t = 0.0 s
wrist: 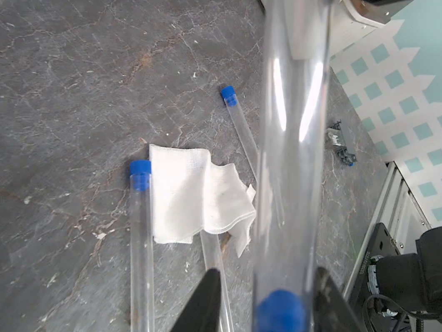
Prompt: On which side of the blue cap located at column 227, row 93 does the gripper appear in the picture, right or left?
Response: Right.

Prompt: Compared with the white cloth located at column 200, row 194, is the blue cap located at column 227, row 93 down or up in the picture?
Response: Up.

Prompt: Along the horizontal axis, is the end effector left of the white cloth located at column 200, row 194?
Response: No.

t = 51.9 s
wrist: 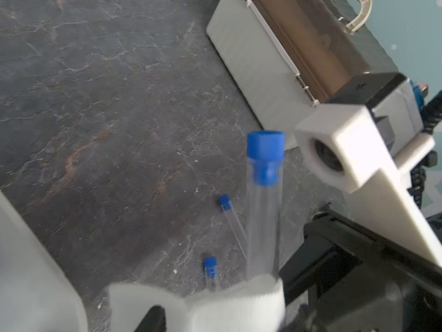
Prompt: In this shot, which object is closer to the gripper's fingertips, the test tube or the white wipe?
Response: The white wipe.

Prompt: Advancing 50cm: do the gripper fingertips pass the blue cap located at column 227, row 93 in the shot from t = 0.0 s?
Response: Yes.

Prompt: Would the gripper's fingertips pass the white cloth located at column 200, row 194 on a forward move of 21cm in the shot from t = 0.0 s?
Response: Yes.

